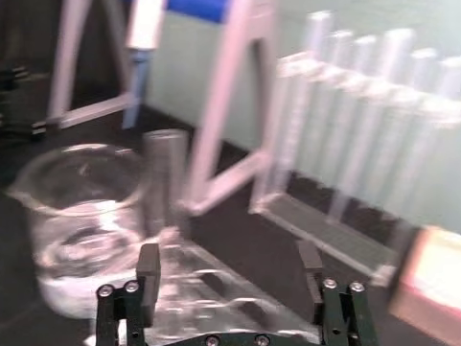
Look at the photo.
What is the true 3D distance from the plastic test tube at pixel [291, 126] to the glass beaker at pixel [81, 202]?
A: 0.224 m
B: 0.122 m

A

